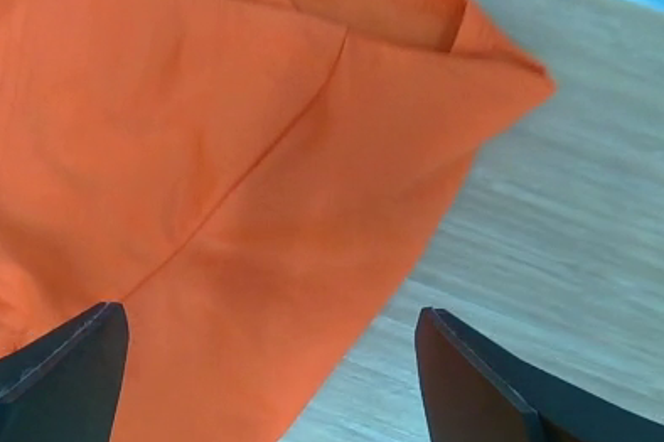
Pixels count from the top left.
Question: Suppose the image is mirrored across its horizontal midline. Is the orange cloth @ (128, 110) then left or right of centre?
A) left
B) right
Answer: A) left

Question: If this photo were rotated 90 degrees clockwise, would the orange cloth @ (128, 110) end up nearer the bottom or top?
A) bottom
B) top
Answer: B) top

